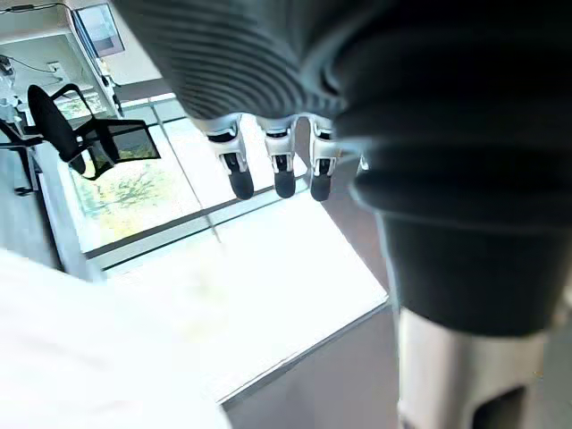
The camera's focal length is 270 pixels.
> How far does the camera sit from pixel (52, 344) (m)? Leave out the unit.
0.181
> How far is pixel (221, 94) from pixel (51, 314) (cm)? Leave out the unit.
22.5
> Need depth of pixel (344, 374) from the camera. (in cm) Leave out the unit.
162.8
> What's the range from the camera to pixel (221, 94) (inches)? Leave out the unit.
3.1
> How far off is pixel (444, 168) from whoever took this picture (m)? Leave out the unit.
0.054
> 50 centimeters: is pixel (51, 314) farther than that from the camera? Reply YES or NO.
NO.
